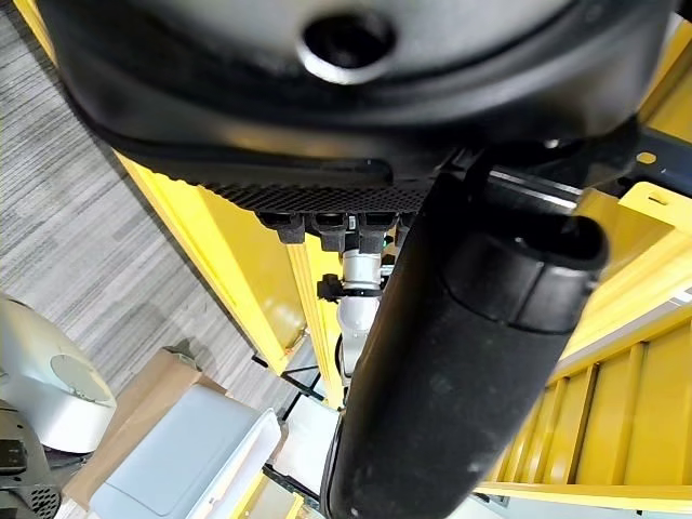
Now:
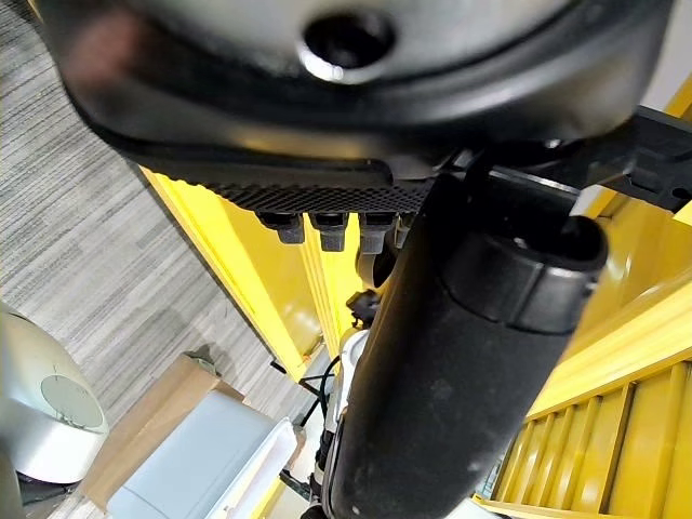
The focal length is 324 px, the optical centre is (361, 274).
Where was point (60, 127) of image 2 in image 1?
[33, 116]
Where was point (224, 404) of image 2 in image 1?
[207, 397]
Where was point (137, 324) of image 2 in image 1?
[115, 319]
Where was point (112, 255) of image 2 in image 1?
[88, 248]
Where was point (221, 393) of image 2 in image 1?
[203, 386]
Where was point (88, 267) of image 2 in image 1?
[63, 261]
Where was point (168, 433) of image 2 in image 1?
[150, 427]
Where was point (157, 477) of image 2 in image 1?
[141, 471]
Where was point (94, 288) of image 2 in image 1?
[70, 282]
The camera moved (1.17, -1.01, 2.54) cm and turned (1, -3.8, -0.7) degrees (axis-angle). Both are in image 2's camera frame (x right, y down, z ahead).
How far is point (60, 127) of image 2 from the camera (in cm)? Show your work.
In image 1: (33, 116)
Lens distortion: too large to triangulate
Depth by eye ≈ 68.5 cm
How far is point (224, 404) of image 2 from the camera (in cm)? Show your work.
In image 1: (207, 397)
Lens distortion: small
With the camera's turn undone = (207, 397) rotated by (-1, 3.8, 0.7) degrees = (230, 398)
Disparity in x = 230 - 224 = 6 px, too small to triangulate
Depth by eye ≈ 110.5 cm
